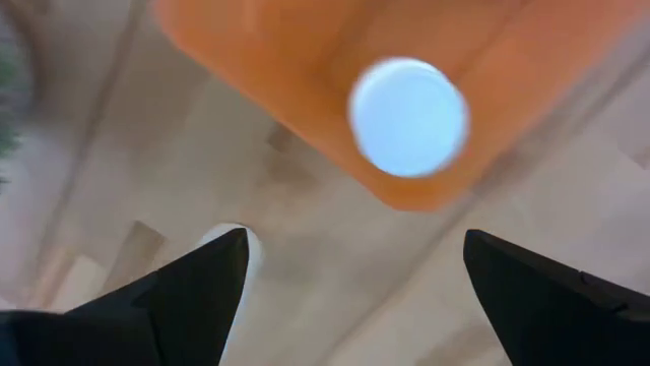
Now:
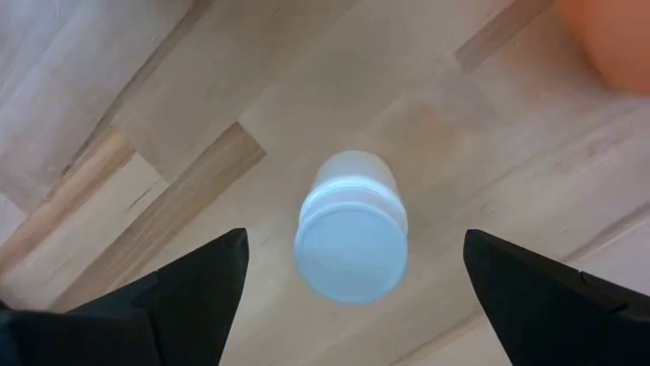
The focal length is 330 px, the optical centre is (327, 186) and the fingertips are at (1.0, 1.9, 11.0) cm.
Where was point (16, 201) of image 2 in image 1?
[11, 301]
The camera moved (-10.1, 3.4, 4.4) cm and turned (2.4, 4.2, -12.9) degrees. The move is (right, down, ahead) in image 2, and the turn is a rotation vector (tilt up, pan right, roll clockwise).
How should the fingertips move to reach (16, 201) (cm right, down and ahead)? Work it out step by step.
Match in image 1: (11, 301)
Lens distortion: small
With the camera's turn undone = (11, 301) rotated by (-2.4, -4.2, 12.9) degrees = (-65, 243)
Shift in x = -65 − 16 = -81 px
Pixels from centre = -65 − 327 = -392 px
Depth = (focal length × move right − pixels from centre × move ahead) / shift = (330 × (-10.1) − (-392) × 4.4) / (-81) = (-3333 − (-1724.8)) / (-81) = -1608.2 / (-81) = 19.9 cm
Right of the camera ≈ -19.0 cm
Down from the camera ≈ 0.9 cm
Offset = (right, down, depth) − fingertips = (-19.0, 0.9, 19.9) − (1.0, 1.9, 11.0) = (-20.0, -1.0, 8.9) cm
Would closing now pinch that exact spot? no
